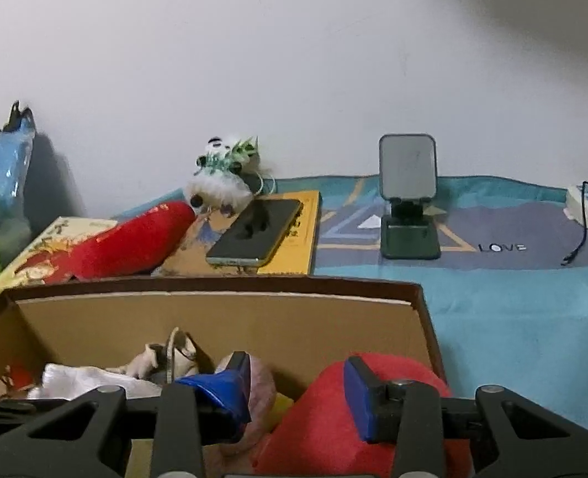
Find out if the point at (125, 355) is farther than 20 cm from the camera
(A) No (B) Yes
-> B
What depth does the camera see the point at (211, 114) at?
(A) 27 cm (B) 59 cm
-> B
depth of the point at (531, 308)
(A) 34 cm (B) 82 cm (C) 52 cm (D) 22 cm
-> A
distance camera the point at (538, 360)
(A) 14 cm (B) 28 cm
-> B
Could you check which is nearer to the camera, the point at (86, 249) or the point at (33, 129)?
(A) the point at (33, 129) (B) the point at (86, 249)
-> B
